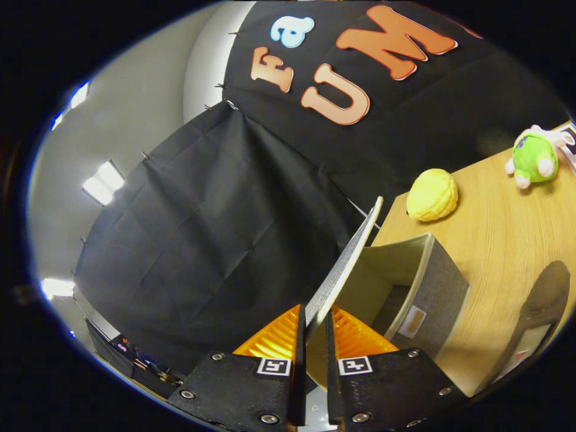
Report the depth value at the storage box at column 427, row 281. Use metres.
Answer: 0.16 m
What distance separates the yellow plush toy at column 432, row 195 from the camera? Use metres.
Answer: 0.39 m
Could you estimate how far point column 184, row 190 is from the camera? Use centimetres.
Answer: 95 cm
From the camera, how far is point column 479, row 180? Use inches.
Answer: 13 in
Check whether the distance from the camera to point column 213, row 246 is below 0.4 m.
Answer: no
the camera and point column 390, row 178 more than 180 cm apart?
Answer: no
